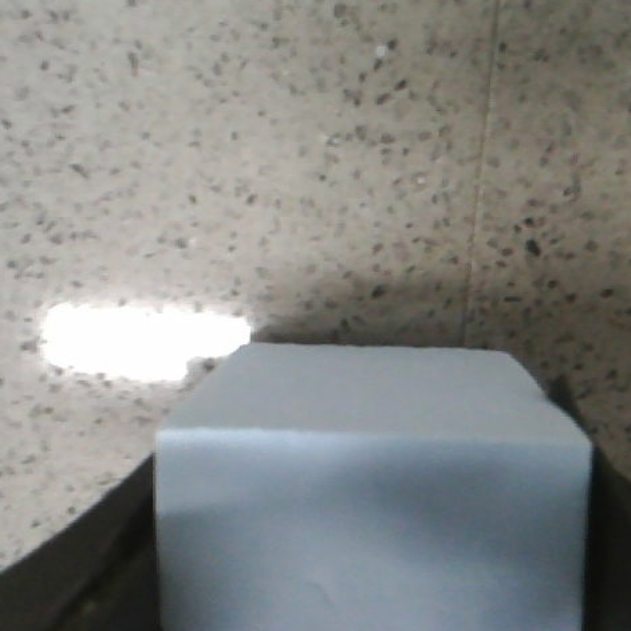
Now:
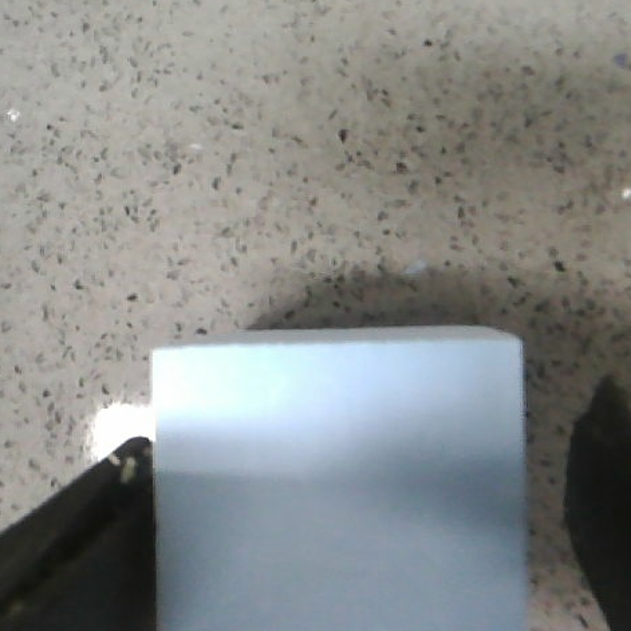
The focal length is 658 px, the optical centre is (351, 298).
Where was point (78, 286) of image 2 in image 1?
out of view
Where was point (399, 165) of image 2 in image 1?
out of view
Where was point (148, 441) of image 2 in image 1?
on the gripper
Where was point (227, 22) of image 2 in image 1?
out of view
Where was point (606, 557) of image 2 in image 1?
on the gripper
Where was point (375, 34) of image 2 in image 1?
out of view
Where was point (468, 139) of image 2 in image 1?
out of view
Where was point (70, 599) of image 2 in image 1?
on the gripper
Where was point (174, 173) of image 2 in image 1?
out of view
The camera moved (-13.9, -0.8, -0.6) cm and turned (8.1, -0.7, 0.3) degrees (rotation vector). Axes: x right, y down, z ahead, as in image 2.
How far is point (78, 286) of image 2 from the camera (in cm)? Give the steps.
Match in image 1: out of view, so can't triangulate
Depth by eye ~ 16.5 cm
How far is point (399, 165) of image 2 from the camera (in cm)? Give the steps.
Match in image 1: out of view, so can't triangulate
Depth by eye ~ 16.0 cm
